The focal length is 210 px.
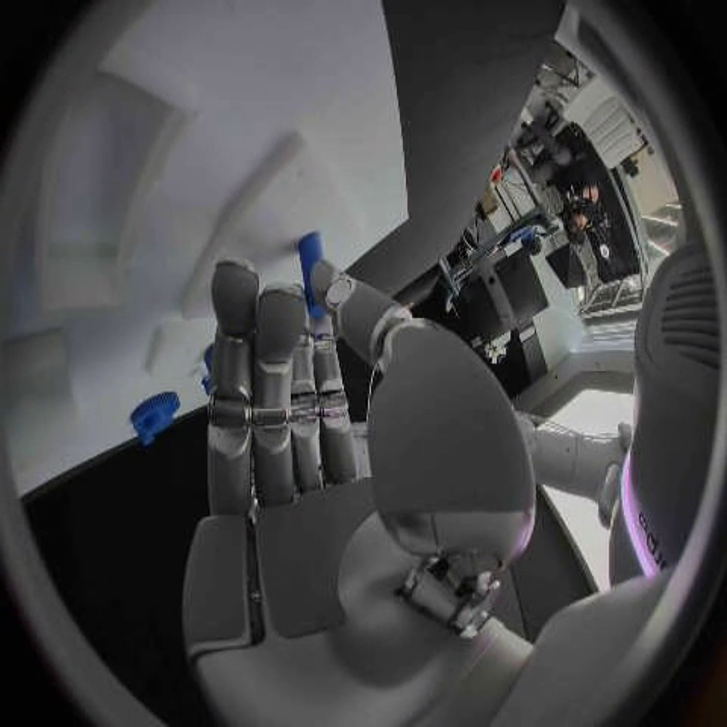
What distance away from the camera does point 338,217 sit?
13.6cm

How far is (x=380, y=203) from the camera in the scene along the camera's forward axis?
0.153 metres

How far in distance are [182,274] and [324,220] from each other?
0.097 m

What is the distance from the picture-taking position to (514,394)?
2556mm

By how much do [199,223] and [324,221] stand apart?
86 millimetres

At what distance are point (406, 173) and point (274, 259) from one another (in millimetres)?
120

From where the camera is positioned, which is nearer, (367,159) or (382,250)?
(367,159)

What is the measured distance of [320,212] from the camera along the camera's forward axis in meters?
0.120

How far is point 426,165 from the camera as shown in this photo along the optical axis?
141 millimetres

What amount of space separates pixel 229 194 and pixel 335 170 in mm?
59

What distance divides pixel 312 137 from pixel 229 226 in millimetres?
54

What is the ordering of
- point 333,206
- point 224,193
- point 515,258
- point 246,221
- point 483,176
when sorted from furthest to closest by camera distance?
point 515,258, point 483,176, point 333,206, point 246,221, point 224,193

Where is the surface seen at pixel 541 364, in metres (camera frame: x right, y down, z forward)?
(2.832, 0.017, 2.423)

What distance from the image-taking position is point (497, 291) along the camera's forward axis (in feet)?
2.995

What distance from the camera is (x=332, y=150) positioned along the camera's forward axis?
3.26 inches

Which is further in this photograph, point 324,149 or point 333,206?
point 333,206

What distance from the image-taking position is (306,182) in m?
0.092

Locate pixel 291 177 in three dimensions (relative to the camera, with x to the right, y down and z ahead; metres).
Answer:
(-0.034, -0.075, 0.083)

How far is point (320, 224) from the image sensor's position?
13.1 centimetres

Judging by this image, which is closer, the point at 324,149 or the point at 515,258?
the point at 324,149

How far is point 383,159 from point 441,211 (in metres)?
0.184

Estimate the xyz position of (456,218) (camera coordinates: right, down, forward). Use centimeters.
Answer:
(17.4, -20.6, 30.5)

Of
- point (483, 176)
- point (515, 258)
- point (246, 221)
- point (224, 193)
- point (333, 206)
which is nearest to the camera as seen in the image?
point (224, 193)
